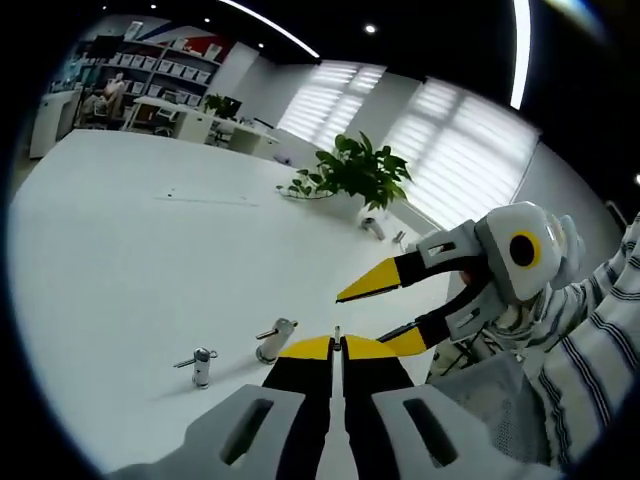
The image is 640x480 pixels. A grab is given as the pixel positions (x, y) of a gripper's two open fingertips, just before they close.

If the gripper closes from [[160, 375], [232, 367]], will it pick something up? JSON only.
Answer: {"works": true}

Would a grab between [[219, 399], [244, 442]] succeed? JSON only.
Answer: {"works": false, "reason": "misses"}

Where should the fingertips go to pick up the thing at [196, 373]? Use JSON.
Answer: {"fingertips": [[190, 353], [203, 388]]}

